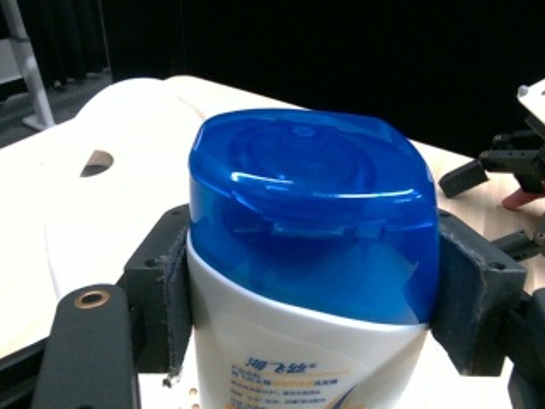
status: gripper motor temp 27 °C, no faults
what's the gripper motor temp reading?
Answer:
27 °C
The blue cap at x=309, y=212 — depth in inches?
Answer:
2.5
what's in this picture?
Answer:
A white bottle with a translucent blue cap is held between two black gripper jaws above a light-coloured table.
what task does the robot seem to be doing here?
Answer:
Gripping a bottle
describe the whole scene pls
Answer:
Black gripper jaws are closed around a white plastic bottle with a blue cap and printed text on its front. Behind it is a pale tabletop with a large white item lying on it, and some black mechanical parts are at the right edge. The background is mostly dark, with a light metal-looking frame at the top left.
